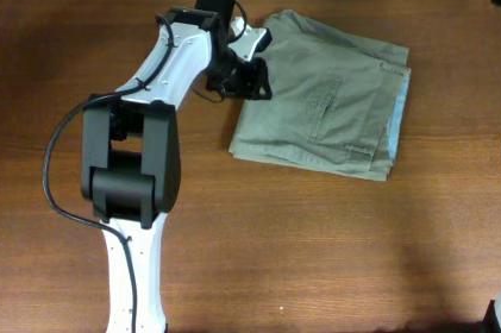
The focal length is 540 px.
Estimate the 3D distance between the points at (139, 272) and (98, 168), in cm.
13.5
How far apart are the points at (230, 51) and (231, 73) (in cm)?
3.3
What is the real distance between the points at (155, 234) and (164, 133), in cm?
13.6
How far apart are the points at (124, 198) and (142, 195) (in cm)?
2.1
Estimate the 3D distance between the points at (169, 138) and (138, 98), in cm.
5.8
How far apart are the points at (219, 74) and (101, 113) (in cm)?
29.9
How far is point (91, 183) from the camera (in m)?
0.575
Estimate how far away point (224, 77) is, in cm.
84.9
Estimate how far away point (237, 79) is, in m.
0.866
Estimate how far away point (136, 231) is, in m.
0.595
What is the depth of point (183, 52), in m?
0.658
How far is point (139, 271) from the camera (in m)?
0.619
